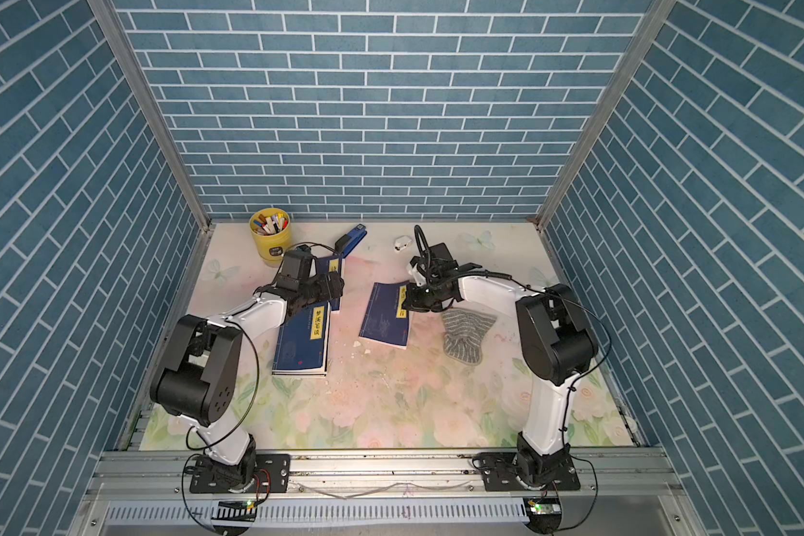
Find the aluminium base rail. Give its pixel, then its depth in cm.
(400, 475), 76.8 cm
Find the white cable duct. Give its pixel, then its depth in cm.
(462, 510), 71.6 cm
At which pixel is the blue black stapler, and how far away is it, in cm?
(346, 243), 112.2 cm
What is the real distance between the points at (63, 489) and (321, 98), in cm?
100.6
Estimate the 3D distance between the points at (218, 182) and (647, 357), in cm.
125.9
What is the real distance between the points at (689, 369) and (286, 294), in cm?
82.6
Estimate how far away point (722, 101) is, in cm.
65.3
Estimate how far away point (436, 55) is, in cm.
84.9
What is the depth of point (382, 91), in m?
0.921
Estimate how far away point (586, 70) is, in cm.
88.4
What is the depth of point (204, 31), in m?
0.811
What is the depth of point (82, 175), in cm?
71.6
